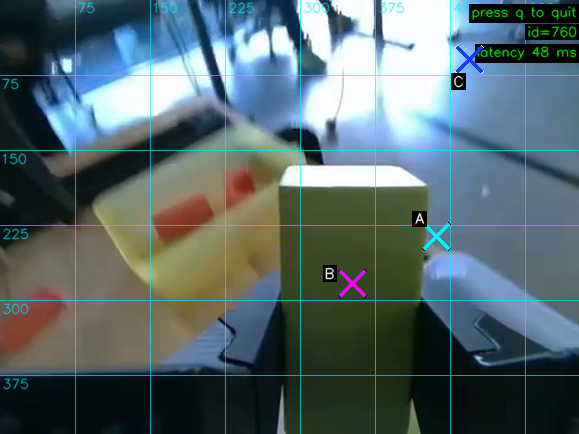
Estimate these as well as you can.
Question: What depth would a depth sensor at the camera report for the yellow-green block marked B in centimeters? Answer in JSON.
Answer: {"estimate_cm": 8}

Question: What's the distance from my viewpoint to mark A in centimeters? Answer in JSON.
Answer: {"estimate_cm": 145}

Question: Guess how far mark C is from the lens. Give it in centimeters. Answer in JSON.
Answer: {"estimate_cm": 250}

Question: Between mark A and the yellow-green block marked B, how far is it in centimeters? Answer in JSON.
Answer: {"estimate_cm": 147}

